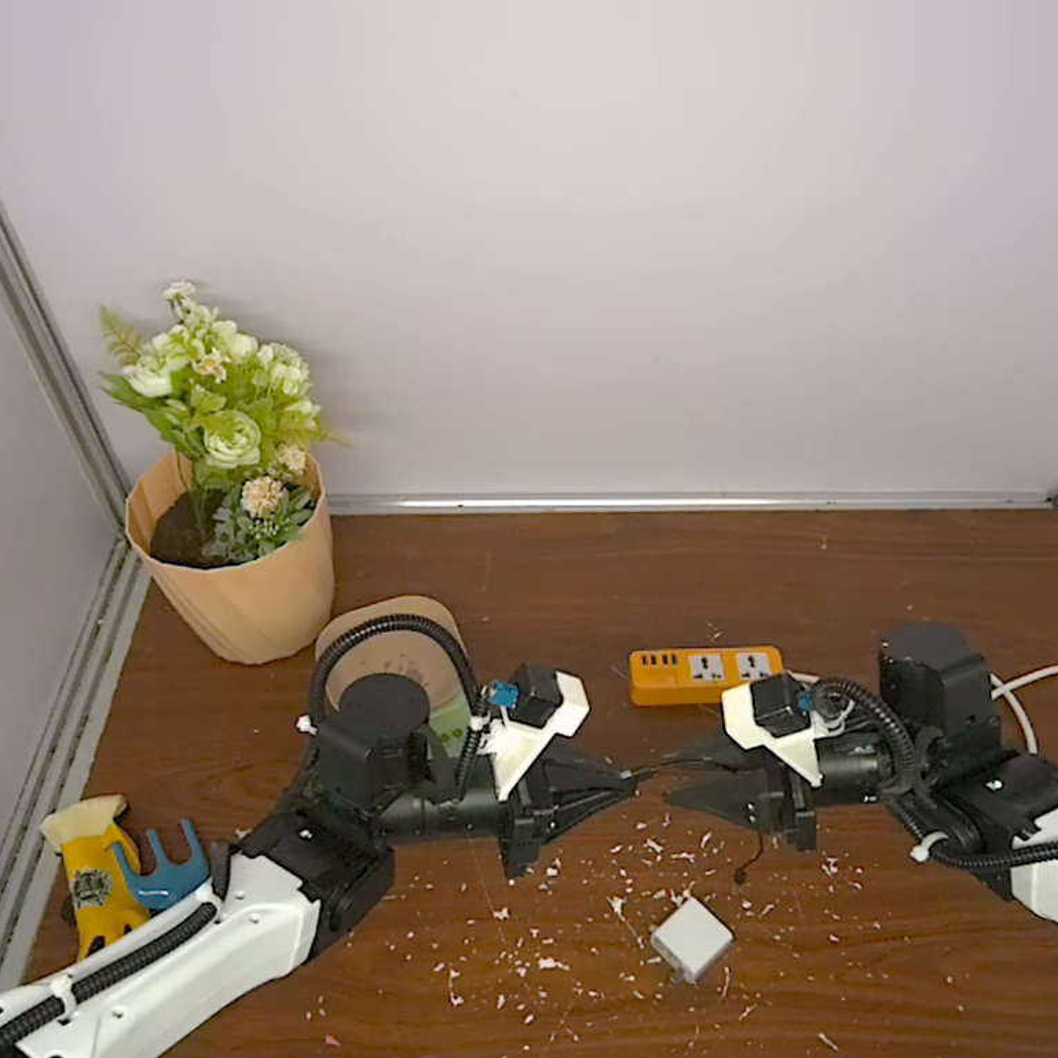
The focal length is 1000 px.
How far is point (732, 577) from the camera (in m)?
1.167
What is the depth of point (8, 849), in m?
1.008
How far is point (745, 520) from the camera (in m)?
1.237
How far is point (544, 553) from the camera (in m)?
1.191
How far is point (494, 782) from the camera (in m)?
0.679
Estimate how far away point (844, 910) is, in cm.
90.5
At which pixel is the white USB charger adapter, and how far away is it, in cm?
(692, 940), 86.6 cm
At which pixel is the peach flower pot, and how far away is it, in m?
(275, 608), 0.988 m
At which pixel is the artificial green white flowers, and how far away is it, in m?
(242, 418), 0.927 m
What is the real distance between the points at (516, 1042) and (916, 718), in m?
0.441
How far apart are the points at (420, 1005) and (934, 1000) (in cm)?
44.3
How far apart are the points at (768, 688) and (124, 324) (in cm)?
74.8
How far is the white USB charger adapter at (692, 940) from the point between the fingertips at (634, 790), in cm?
22.2
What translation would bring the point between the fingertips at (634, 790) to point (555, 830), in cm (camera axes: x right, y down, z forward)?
-5.8, 2.5, -1.6
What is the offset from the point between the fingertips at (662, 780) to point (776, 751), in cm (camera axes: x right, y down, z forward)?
6.4, -3.3, -7.9
